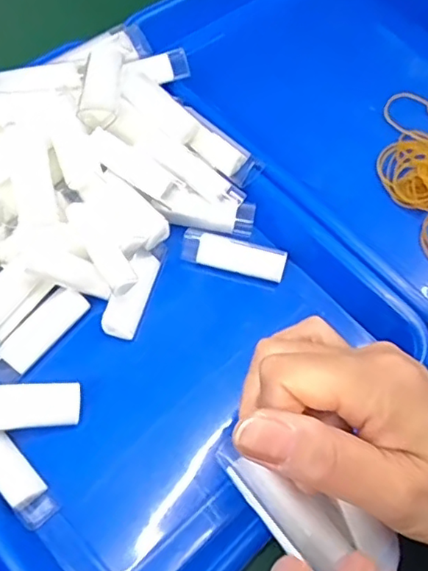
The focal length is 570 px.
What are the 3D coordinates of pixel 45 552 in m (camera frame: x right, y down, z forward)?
(-0.080, 0.129, 0.275)

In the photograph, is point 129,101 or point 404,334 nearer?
point 404,334

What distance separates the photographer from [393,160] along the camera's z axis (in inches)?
16.09

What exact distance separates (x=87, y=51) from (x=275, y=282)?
0.190 metres

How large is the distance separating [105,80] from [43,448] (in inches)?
8.73

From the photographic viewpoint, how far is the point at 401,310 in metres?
0.331

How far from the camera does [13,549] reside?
0.267 m

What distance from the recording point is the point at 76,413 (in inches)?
12.14

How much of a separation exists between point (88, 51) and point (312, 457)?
0.983 feet

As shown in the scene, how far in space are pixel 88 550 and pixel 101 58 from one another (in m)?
0.288

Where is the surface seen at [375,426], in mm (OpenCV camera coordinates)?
(57, 50, 196)

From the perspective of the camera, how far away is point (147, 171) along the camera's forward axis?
1.172 ft

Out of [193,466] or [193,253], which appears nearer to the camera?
[193,466]

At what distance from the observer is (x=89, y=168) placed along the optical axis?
347 mm

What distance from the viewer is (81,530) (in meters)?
0.285

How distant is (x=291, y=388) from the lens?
0.648ft

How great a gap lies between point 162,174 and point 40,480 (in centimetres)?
18.9

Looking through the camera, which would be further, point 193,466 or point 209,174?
point 209,174

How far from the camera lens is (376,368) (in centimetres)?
19.6

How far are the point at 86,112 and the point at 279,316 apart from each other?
0.541 feet

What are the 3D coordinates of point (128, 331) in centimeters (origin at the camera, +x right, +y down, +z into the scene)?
(-4.9, 2.7, 33.4)
